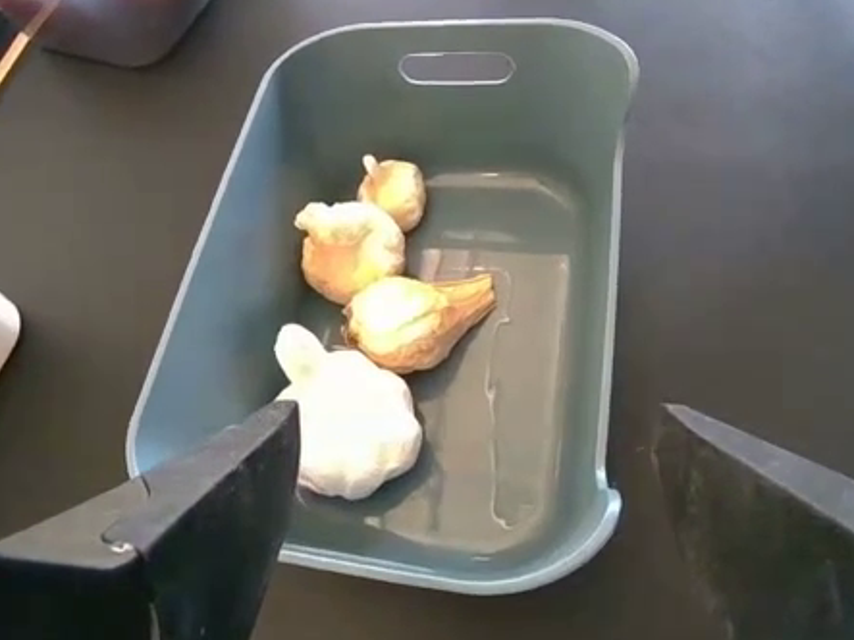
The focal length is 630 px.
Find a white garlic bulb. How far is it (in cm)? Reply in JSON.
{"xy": [394, 186], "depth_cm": 28.4}
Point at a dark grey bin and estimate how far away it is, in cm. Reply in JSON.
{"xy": [496, 517], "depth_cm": 23.3}
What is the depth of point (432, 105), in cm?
27.4
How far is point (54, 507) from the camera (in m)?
0.273
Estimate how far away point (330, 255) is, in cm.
25.7
